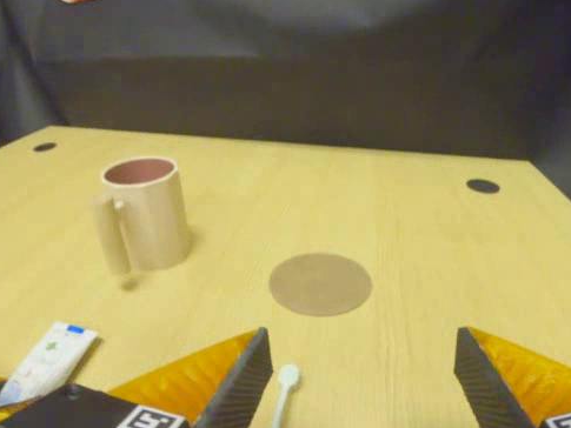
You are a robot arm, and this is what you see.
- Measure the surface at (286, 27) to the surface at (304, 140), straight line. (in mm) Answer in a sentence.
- Between the surface at (286, 27) and the surface at (304, 140), the distance is 246 millimeters.
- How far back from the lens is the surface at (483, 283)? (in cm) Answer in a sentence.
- The camera is separated from the surface at (483, 283) by 32.4 centimeters.
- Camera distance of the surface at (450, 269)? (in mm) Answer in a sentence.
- The surface at (450, 269) is at a depth of 353 millimeters.
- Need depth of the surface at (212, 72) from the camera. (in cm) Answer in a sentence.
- The surface at (212, 72) sits 67.9 centimeters from the camera.
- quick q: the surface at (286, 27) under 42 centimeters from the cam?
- nope
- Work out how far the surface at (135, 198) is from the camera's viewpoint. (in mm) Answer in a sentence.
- In this image, the depth of the surface at (135, 198) is roughly 324 millimeters.
